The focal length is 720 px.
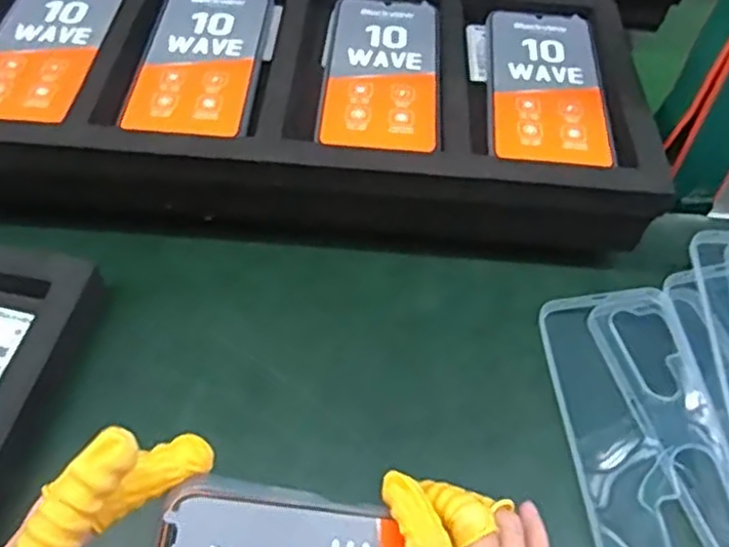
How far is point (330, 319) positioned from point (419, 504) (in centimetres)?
16.8

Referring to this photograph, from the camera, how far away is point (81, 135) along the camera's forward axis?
0.427 meters

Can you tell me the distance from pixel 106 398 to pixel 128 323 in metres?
0.050

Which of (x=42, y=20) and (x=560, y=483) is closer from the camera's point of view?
(x=560, y=483)

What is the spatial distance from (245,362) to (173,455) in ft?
0.515

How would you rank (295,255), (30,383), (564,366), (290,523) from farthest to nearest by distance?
(295,255), (564,366), (30,383), (290,523)

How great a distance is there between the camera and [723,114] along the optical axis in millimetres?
452

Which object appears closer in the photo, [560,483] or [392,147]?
[560,483]

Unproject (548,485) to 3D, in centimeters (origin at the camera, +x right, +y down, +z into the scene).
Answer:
(10.2, 11.8, 40.3)

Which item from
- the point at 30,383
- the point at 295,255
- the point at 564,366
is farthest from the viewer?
the point at 295,255

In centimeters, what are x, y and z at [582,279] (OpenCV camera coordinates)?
(14.7, 0.4, 48.4)

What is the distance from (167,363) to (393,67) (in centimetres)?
25.0

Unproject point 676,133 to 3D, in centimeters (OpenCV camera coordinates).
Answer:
(20.7, -9.3, 47.4)

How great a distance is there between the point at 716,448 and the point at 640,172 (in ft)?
0.529

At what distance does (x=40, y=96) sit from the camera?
467mm

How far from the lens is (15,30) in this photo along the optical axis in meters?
0.510

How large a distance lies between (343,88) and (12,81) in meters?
0.217

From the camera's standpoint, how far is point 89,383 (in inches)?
16.86

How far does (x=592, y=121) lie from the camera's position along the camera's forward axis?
471mm

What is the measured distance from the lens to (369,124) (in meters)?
0.462

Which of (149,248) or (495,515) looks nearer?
(495,515)

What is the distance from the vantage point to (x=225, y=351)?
442mm

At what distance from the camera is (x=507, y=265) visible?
47.9 cm
